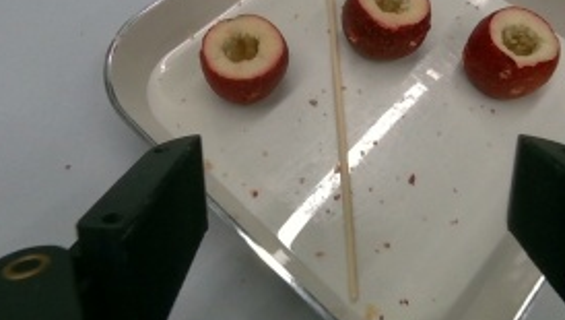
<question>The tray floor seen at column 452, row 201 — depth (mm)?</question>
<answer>142 millimeters</answer>
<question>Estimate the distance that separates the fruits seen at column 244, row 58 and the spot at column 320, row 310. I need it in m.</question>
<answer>0.088 meters</answer>
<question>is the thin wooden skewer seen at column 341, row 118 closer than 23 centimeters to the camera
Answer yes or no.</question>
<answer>Yes</answer>
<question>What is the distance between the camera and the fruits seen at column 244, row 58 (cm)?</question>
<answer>15.7 centimeters</answer>
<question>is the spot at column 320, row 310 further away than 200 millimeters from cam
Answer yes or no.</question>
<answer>No</answer>
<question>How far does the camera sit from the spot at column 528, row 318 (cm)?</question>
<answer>13.0 centimeters</answer>
